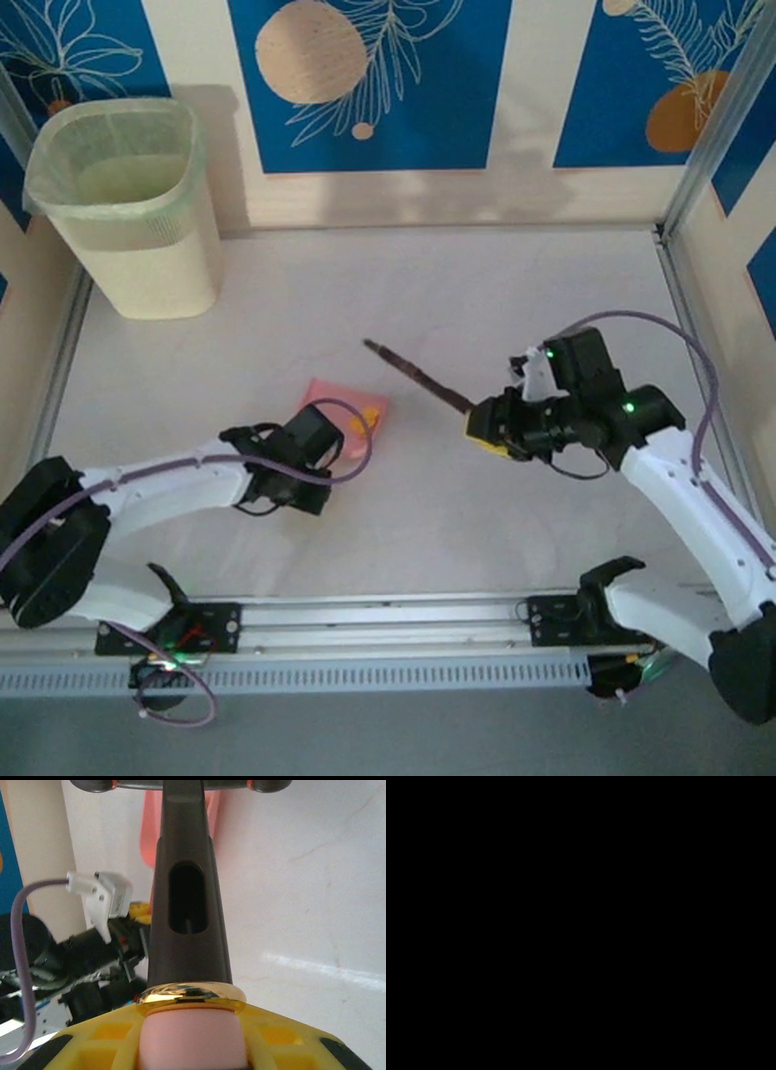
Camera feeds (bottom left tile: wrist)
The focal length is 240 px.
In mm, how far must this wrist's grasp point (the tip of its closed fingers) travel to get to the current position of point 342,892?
181

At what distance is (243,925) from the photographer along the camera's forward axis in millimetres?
289

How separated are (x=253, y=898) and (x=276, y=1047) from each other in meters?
0.225

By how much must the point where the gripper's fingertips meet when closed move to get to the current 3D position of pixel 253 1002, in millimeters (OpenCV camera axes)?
(78, 65, 209)

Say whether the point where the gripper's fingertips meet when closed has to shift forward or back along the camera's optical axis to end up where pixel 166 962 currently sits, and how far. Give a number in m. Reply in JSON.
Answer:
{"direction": "back", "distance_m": 0.023}

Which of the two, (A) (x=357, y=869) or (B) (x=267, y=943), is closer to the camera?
(A) (x=357, y=869)

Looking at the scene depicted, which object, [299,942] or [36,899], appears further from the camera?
[36,899]

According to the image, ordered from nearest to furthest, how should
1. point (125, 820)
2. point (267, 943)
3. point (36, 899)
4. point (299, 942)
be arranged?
point (299, 942) < point (267, 943) < point (125, 820) < point (36, 899)

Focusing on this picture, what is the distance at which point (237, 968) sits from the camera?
1.018ft

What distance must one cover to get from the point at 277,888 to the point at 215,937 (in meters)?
0.194

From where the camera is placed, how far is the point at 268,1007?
0.288 metres

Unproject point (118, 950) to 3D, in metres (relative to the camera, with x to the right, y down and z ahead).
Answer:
(-0.089, 0.031, 0.288)

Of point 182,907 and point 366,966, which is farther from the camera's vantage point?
point 366,966

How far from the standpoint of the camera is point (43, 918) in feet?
2.258

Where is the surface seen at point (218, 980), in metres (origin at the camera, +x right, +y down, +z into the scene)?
(0.008, 0.016, 0.070)

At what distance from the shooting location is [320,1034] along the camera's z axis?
6.5 centimetres

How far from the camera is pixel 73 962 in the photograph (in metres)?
0.275

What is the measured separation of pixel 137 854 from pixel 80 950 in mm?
219

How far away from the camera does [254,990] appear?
0.973 ft

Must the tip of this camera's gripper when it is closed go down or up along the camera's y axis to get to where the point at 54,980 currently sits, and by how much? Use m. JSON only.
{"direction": "down", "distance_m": 0.025}

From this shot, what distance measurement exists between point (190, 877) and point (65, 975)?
0.235 meters

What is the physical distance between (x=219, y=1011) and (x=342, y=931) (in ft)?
0.643

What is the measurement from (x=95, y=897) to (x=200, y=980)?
0.780 feet

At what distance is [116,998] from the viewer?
1.648 feet

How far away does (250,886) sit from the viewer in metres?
0.271

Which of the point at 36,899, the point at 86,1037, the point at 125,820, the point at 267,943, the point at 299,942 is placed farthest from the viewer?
the point at 36,899

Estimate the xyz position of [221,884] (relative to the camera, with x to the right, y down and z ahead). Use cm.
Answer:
(3.8, -5.2, 30.1)
